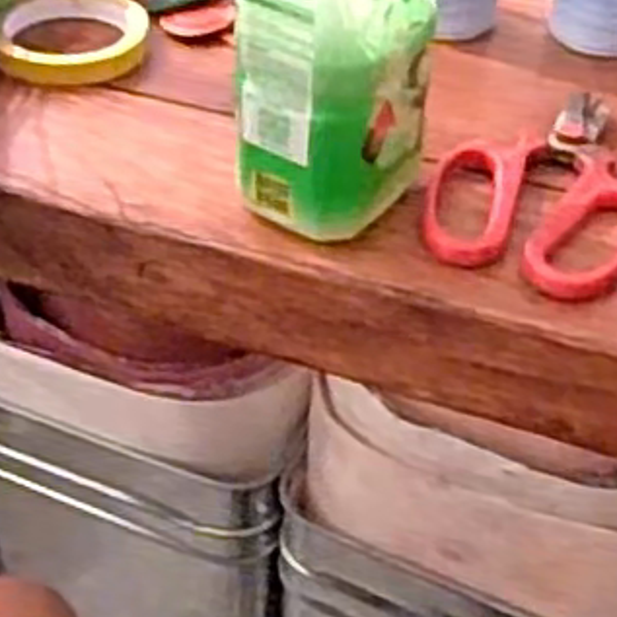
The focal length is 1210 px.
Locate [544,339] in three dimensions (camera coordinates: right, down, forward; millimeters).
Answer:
(107, 14, 562)

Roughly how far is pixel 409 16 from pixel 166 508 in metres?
0.560

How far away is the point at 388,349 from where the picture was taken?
1.985 feet

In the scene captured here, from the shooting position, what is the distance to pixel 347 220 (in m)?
0.588

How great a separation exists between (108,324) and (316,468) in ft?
0.620

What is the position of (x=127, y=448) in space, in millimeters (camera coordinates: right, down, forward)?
(-144, 111, 964)

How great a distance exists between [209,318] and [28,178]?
0.401ft

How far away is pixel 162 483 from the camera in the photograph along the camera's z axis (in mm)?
976

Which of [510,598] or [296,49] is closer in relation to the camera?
[296,49]

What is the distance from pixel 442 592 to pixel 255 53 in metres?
0.489

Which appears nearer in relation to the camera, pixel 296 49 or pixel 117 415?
pixel 296 49

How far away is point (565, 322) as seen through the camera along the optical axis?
1.866 ft

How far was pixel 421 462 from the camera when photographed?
0.807 metres

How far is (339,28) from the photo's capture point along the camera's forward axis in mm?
513

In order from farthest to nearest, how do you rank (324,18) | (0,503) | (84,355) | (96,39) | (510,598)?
1. (0,503)
2. (84,355)
3. (510,598)
4. (96,39)
5. (324,18)

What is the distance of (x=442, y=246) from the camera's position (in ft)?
1.921

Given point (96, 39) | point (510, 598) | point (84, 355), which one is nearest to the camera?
point (96, 39)

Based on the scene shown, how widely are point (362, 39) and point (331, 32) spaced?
15 mm

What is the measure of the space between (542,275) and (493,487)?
0.245m

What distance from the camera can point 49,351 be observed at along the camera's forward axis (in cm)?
92.7

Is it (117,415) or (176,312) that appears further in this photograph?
(117,415)

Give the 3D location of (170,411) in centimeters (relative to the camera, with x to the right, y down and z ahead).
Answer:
(-10.4, 7.7, 91.2)

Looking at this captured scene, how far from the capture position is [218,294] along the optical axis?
619 mm
